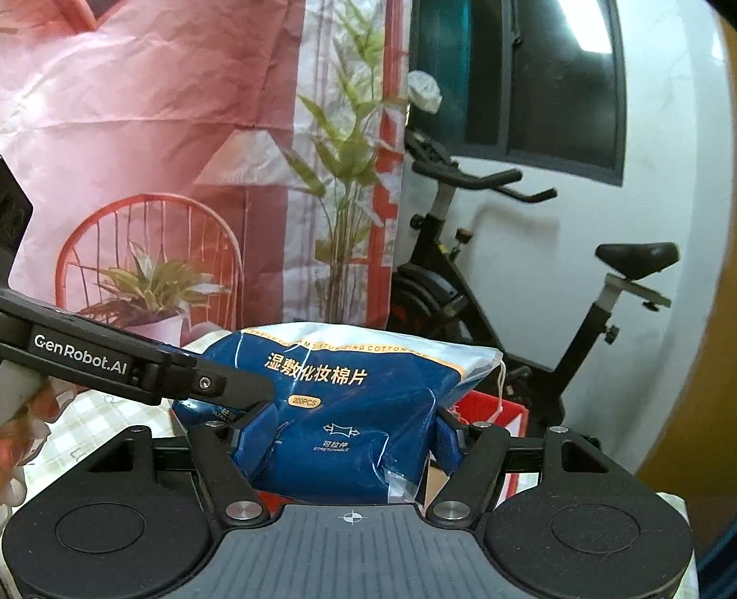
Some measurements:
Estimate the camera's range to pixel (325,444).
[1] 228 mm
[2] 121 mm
[2] 121 mm
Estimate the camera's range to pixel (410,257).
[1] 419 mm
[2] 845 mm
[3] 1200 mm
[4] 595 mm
[3] 1200 mm
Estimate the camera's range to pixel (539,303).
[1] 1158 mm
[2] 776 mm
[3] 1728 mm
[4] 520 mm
[1] 1158 mm
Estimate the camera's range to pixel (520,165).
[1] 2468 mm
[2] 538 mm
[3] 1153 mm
[3] 1153 mm
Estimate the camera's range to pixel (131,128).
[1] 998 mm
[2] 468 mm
[2] 468 mm
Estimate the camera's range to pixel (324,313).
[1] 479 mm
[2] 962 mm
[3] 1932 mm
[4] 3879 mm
[2] 962 mm
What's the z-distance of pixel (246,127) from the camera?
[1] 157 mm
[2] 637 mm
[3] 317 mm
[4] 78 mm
[2] 637 mm
